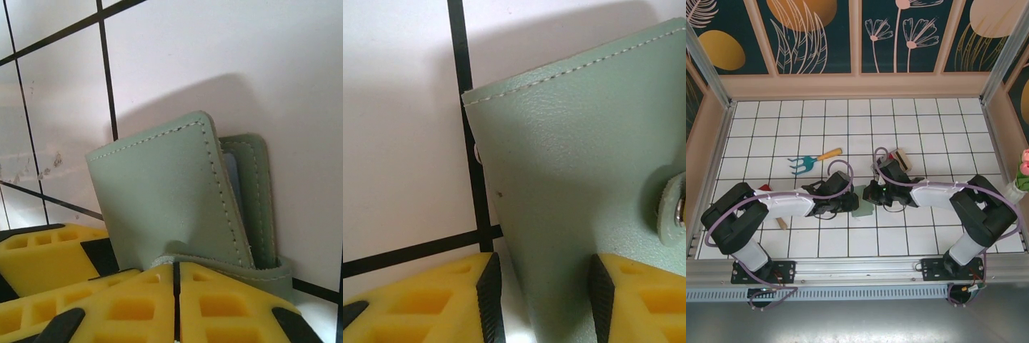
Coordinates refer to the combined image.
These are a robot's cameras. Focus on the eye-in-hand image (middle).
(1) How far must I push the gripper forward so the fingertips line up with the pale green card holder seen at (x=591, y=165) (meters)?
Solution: 0.009 meters
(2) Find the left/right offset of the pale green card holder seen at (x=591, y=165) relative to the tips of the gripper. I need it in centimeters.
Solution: right by 1.2 centimeters
